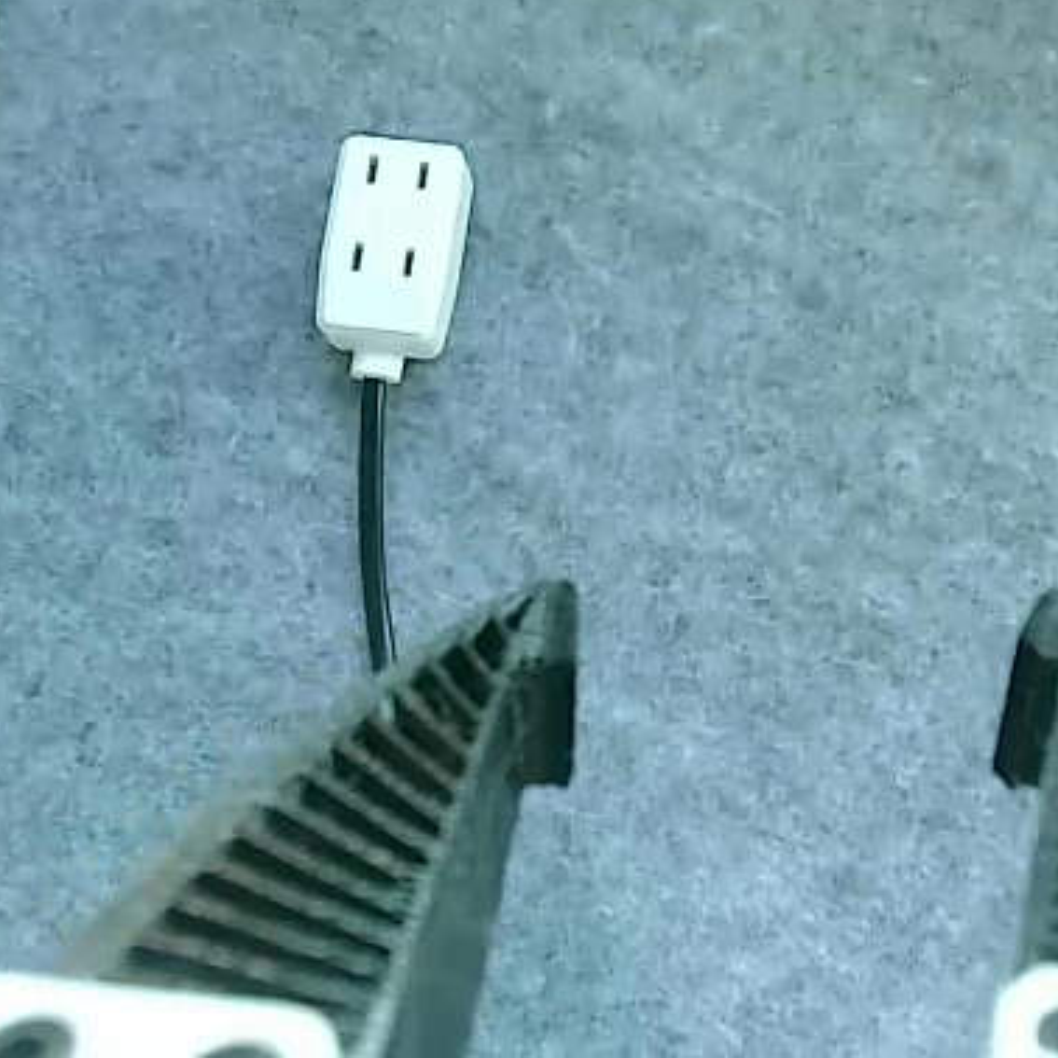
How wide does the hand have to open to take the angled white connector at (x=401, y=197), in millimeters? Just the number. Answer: 31
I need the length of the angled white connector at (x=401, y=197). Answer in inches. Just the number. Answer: 2.2
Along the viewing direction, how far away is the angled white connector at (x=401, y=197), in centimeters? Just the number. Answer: 29.1
